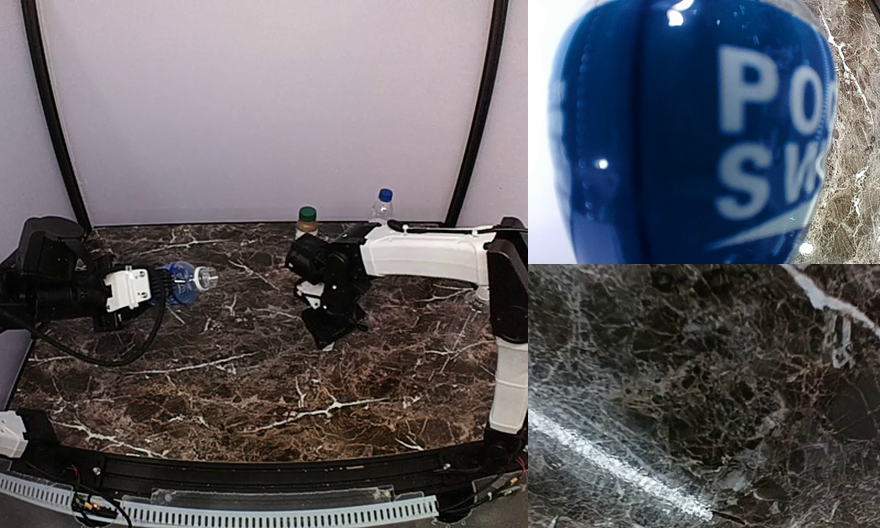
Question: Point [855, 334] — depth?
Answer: About 12.1 centimeters

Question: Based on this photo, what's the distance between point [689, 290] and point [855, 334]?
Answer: About 6.9 centimeters

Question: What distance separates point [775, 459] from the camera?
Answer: About 13.2 centimeters

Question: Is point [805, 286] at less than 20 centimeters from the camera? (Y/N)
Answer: Y

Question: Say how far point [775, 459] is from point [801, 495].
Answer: About 2.4 centimeters

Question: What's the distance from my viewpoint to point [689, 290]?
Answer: About 11.7 centimeters

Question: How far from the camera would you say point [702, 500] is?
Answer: About 13.6 centimeters

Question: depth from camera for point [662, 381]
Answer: About 12.4 centimeters

